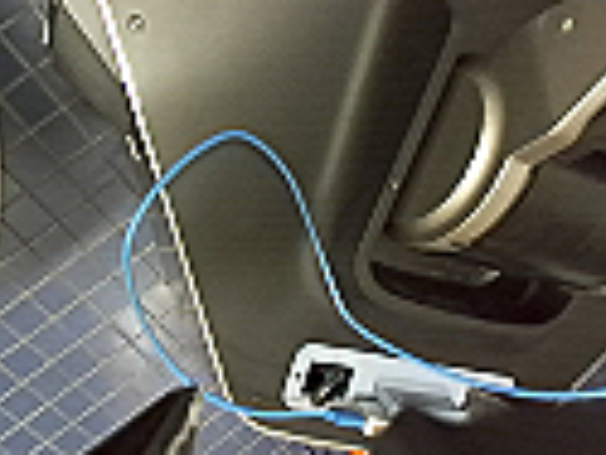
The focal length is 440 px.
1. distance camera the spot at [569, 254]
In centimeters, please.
approximately 29.1 centimeters
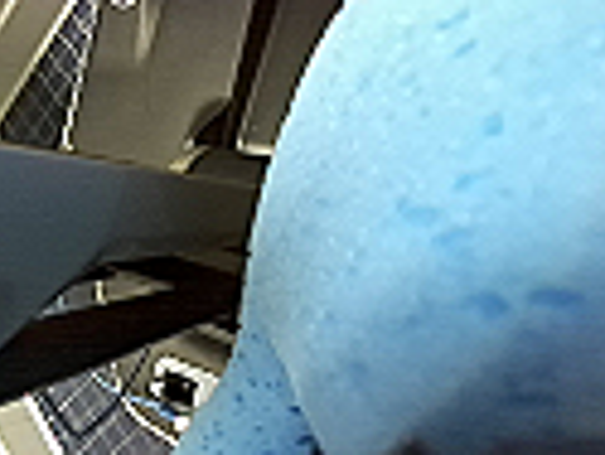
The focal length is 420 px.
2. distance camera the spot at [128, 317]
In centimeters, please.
approximately 17.1 centimeters
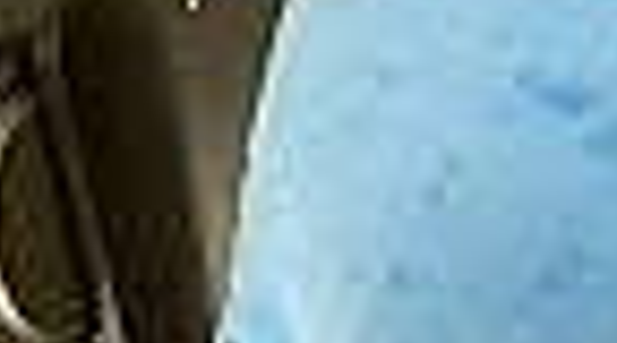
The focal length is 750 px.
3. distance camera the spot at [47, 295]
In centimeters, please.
approximately 31.4 centimeters
